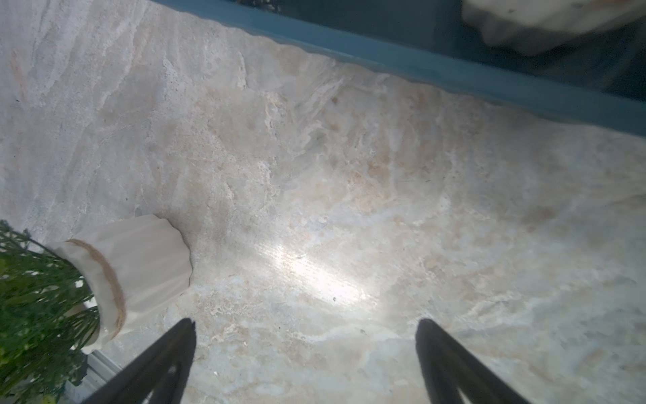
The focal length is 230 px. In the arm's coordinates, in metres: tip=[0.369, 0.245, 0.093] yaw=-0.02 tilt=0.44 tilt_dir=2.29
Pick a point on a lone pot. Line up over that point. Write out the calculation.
Lone pot: pixel (139, 265)
Where the gripper would land: (346, 255)
Gap right in the image: about -0.160 m
Gap up in the image: about -0.010 m
Image right, in the arm's axes = (cos(yaw), sin(yaw)) = (cos(-0.02), sin(-0.02)) = (1.000, -0.020)
Image up, in the arm's axes = (-sin(yaw), cos(yaw)) = (0.020, 1.000)
Move = gap right * image right + gap up * image up = -0.160 * (1.000, -0.020) + (-0.010) * (0.020, 1.000) = (-0.160, -0.007) m
New position = tip + move = (0.369, 0.245) + (-0.160, -0.007) = (0.209, 0.238) m
Distance to move = sqrt((-0.160)^2 + (-0.007)^2) = 0.160 m
Lined up before the move (within 0.02 m)? 0.160 >= 0.02, so no
